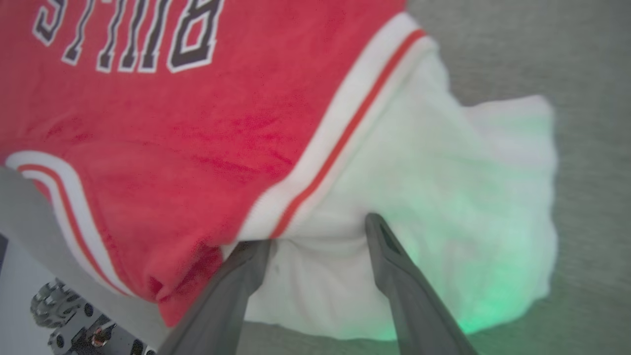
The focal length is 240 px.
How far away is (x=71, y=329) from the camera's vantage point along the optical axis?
0.366 meters

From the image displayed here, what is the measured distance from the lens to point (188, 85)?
136mm

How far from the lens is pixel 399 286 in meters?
0.072

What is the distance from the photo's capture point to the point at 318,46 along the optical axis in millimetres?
113

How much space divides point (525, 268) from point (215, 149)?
0.140m

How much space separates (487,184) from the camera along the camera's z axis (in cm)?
9.5

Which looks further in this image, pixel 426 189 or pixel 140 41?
pixel 140 41

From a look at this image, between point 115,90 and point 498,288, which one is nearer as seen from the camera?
point 498,288

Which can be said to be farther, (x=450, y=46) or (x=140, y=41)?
(x=140, y=41)

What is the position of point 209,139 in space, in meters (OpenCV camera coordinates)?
(-0.054, -0.019, 0.126)

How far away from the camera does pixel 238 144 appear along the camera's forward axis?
0.121 metres

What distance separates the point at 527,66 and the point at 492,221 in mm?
60

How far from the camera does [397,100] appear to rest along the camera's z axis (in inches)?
3.91

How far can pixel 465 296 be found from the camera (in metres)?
0.092

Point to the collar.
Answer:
(78,220)

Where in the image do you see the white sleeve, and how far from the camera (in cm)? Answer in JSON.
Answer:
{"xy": [468, 197], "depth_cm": 9.7}

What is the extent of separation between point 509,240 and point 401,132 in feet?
0.190

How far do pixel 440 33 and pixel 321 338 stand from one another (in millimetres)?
142

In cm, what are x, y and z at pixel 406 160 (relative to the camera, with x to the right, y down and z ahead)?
(4.0, -0.7, 10.5)
